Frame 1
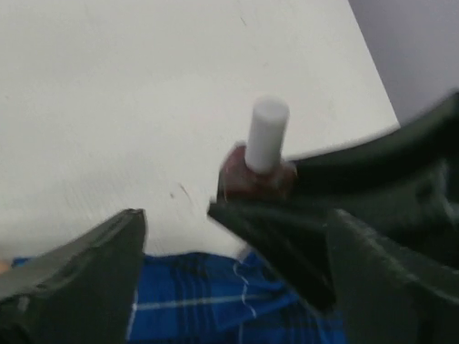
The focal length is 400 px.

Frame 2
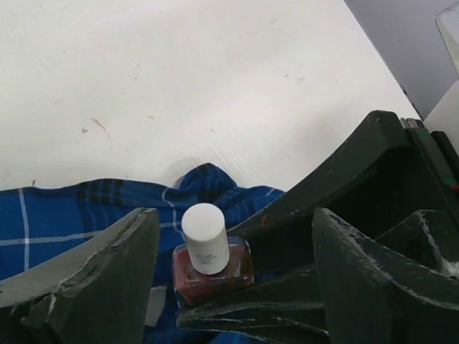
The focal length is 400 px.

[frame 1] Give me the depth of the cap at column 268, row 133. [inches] ~6.3 inches.
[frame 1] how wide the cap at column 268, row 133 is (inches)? ~0.6 inches.
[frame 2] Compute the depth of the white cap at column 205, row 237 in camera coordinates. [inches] ~5.5 inches.
